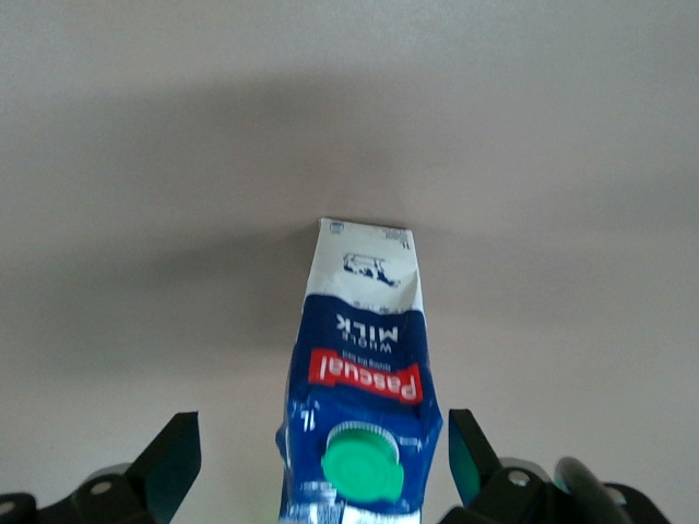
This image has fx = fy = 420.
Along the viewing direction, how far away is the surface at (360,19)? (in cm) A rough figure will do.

28

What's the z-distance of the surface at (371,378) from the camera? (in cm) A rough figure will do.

20

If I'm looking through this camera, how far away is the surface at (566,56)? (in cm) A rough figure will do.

29

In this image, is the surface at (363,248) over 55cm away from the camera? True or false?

False.

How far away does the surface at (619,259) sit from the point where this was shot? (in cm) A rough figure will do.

36

